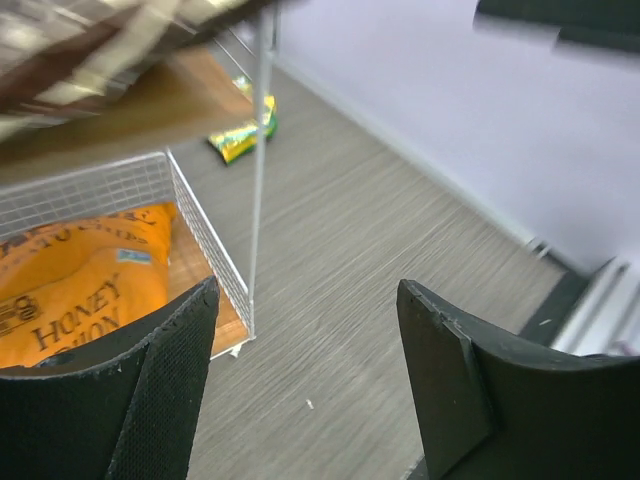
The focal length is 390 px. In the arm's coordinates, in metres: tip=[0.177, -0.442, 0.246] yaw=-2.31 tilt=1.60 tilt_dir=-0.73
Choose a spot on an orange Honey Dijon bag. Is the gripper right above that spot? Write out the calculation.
Orange Honey Dijon bag: pixel (78, 279)
Where the gripper would land: (274, 448)
Offset right in the image ≈ -0.163 m
Offset up in the image ≈ 0.093 m
Image right, in the arm's axes = (cos(yaw), sin(yaw)) = (cos(-2.31), sin(-2.31)) = (-0.674, -0.739)
Image up, in the arm's axes = (-sin(yaw), cos(yaw)) = (0.739, -0.674)
Move = offset right × image right + offset up × image up = -0.163 × (-0.674, -0.739) + 0.093 × (0.739, -0.674) = (0.179, 0.058) m
Goal = tip + move = (0.177, -0.442) + (0.179, 0.058) = (0.356, -0.384) m
Length of the move = √(0.179² + 0.058²) = 0.188 m
Lined up (within 0.02 m)? 0.188 ≥ 0.02, so no
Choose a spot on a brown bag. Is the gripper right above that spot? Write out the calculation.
Brown bag: pixel (72, 54)
Where the gripper would land: (274, 448)
Offset right in the image ≈ -0.079 m
Offset up in the image ≈ 0.030 m
Image right, in the arm's axes = (cos(yaw), sin(yaw)) = (cos(-2.31), sin(-2.31)) = (-0.674, -0.739)
Image up, in the arm's axes = (-sin(yaw), cos(yaw)) = (0.739, -0.674)
Move = offset right × image right + offset up × image up = -0.079 × (-0.674, -0.739) + 0.030 × (0.739, -0.674) = (0.075, 0.038) m
Goal = tip + move = (0.177, -0.442) + (0.075, 0.038) = (0.252, -0.404) m
Length of the move = √(0.075² + 0.038²) = 0.084 m
Lined up (within 0.02 m)? 0.084 ≥ 0.02, so no
